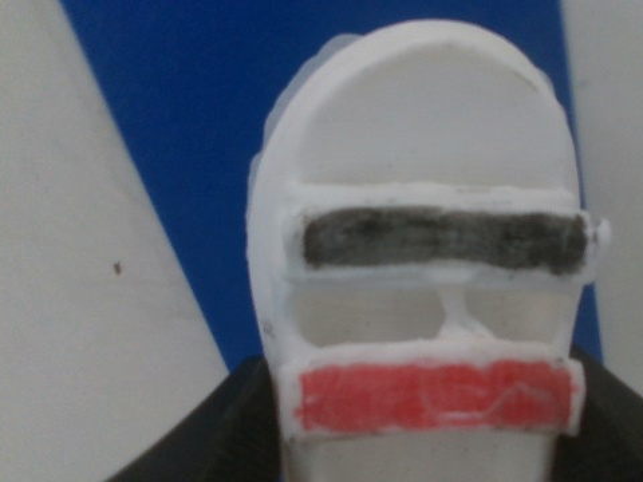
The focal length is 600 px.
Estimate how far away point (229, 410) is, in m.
0.092
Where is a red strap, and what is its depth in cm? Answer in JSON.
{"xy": [429, 399], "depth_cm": 8.6}
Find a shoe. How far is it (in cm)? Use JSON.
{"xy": [423, 159], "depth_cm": 9.5}
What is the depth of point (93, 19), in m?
0.130
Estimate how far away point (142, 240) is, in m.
0.151
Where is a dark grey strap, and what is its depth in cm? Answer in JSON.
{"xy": [436, 241], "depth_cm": 8.9}
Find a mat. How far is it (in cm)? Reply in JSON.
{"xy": [197, 121], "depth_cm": 14.0}
